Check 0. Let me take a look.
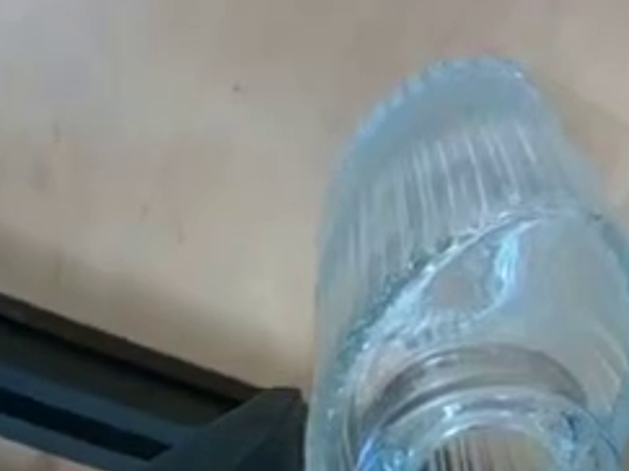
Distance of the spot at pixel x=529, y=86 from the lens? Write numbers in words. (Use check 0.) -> six inches
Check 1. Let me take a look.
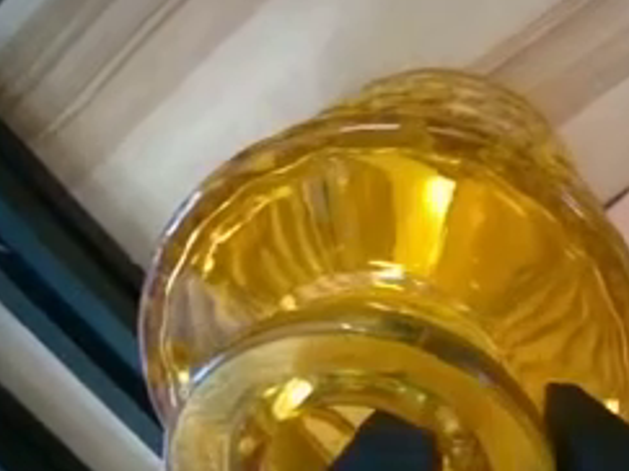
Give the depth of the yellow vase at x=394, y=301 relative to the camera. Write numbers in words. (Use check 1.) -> four inches
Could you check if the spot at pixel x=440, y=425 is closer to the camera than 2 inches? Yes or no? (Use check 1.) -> no
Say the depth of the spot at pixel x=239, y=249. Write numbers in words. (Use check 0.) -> seven inches
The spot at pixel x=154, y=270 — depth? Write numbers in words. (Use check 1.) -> five inches
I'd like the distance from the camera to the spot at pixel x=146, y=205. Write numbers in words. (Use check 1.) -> eight inches
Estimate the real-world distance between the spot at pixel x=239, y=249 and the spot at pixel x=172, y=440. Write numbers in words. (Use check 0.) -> two inches
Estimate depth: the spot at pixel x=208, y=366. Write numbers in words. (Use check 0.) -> eight inches
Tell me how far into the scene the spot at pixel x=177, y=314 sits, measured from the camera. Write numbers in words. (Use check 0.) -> seven inches
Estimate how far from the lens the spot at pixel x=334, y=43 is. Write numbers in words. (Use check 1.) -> seven inches
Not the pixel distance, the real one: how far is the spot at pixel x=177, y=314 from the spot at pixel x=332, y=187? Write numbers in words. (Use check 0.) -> two inches
